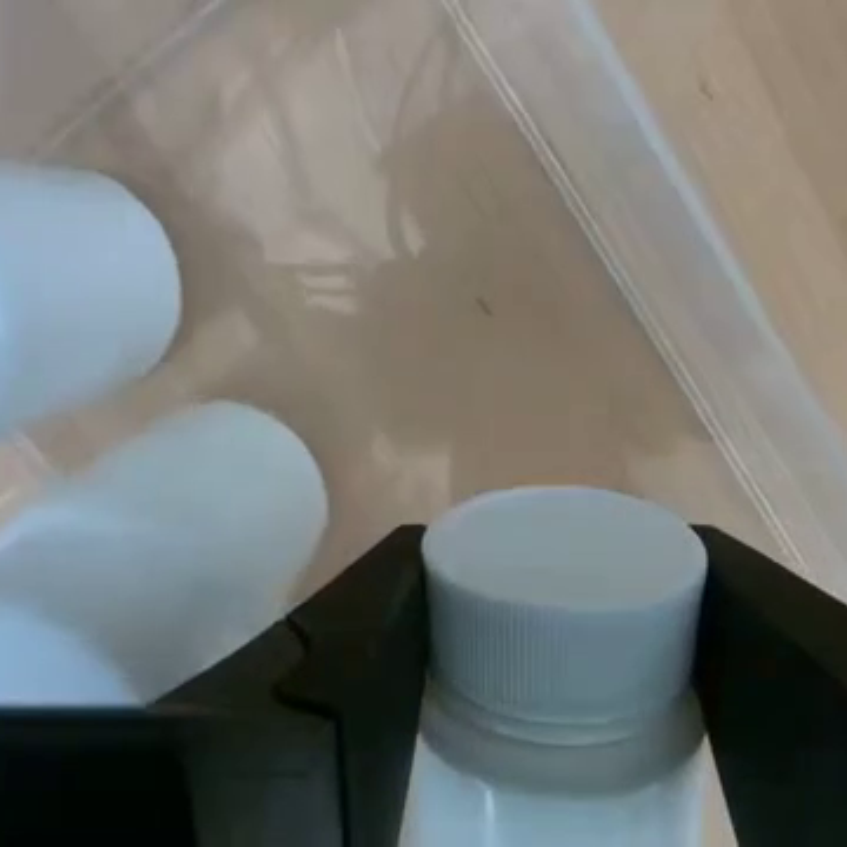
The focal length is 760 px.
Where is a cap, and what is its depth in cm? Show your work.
Pixel: (563, 565)
Opposite edges: (431, 616), (695, 616)
Size in pixels = 695 − 431 = 264 px
Actual size ≈ 3.0 cm
Distance = focal length × actual size ÷ size in pixels = 760 × 3.0 ÷ 264 = 8.6 cm
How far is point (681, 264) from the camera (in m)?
0.139
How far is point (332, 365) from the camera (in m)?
0.148
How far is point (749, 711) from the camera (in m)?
0.078
